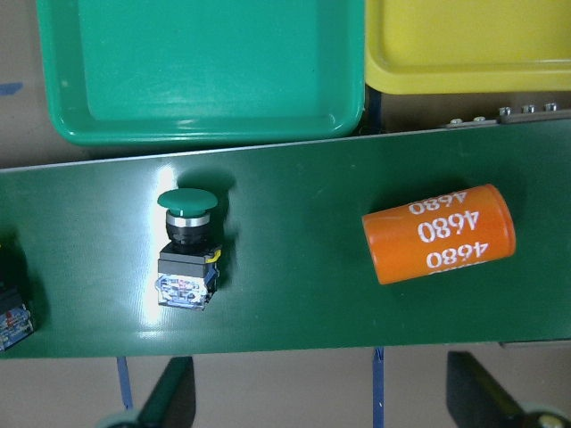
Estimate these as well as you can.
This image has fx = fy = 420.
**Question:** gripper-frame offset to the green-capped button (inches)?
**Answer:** Left by 3.1 inches, then up by 2.1 inches, then forward by 4.3 inches

